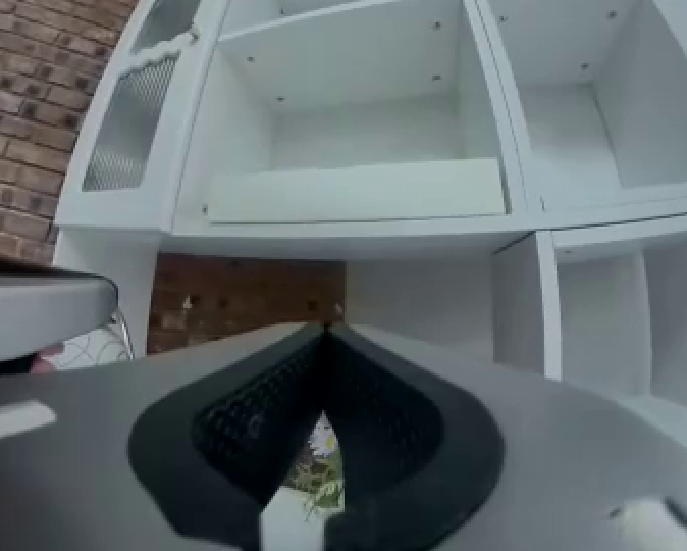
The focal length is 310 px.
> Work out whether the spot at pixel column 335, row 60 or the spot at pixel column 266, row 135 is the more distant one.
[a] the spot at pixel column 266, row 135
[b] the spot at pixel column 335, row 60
[a] the spot at pixel column 266, row 135
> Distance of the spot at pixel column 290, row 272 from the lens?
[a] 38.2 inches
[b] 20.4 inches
[a] 38.2 inches
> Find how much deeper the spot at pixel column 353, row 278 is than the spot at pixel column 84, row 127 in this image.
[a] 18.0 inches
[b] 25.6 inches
[b] 25.6 inches
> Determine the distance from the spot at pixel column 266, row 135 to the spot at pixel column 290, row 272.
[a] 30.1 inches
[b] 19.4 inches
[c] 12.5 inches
[b] 19.4 inches
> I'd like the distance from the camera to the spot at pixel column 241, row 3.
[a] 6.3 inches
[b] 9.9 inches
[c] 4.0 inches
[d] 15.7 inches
[d] 15.7 inches
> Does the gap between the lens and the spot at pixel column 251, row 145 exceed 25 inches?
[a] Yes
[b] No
[b] No
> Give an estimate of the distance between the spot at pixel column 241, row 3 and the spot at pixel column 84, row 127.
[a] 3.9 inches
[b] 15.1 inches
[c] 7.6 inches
[b] 15.1 inches
